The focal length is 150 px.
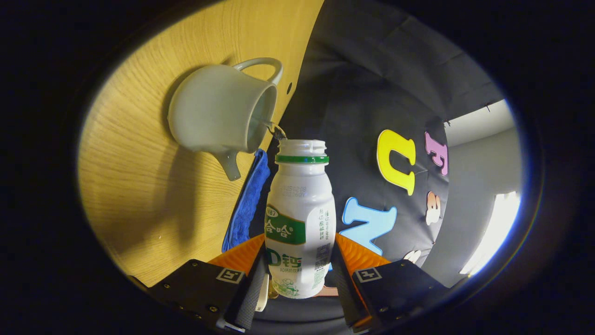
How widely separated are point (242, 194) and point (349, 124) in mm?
593

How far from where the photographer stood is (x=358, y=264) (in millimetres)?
75

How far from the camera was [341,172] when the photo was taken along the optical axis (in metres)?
0.572

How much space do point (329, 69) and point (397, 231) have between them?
0.974 meters

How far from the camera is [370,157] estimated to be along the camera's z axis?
609 millimetres

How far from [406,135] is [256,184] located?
847 mm

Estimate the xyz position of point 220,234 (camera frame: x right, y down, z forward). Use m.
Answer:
(-0.179, 0.166, 0.278)

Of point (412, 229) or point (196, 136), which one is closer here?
point (196, 136)

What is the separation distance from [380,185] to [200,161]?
2.137 feet

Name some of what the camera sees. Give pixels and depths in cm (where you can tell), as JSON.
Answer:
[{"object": "pale grey-green teapot", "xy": [214, 113], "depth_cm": 6.8}, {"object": "wooden table", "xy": [139, 185]}, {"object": "blue cloth coaster", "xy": [246, 204], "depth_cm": 36.9}, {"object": "white water bottle", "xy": [300, 218]}]

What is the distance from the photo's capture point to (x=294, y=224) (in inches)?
3.32

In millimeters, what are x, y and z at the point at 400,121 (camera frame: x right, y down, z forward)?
(588, -319, 653)

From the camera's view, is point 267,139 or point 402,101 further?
point 402,101

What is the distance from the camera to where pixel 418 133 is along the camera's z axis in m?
0.671

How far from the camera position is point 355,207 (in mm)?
535

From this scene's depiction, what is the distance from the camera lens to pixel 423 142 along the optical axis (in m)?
0.687

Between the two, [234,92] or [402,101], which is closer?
[234,92]

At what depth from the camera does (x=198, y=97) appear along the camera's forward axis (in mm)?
62
